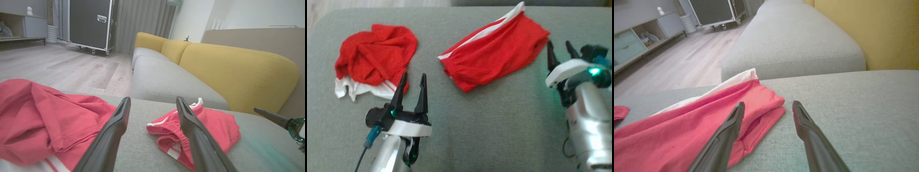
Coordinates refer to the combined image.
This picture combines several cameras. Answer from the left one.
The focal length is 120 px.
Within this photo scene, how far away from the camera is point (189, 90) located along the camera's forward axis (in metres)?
0.68

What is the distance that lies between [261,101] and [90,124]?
86.8 cm

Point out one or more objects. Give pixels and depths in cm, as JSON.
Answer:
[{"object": "yellow backrest", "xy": [238, 71], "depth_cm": 74.3}]

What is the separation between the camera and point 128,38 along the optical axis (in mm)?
3220

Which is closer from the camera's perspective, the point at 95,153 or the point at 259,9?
the point at 95,153

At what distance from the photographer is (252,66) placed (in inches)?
26.07

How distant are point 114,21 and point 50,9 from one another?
124.6 cm

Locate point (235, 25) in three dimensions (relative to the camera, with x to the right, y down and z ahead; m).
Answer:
(1.097, -0.867, 1.488)

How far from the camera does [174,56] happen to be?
1.78 m

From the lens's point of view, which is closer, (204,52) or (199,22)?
(204,52)

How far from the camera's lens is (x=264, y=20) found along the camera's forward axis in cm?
114.7

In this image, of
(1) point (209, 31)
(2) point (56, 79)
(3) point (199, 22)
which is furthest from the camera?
(3) point (199, 22)

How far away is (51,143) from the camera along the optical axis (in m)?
0.14

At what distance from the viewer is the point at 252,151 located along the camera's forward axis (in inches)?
11.02

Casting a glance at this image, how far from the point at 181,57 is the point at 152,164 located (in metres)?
1.63

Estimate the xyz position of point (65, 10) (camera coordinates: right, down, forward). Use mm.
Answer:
(-2104, -1958, 2701)

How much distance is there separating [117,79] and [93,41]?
1245 millimetres

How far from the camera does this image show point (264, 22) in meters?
1.15
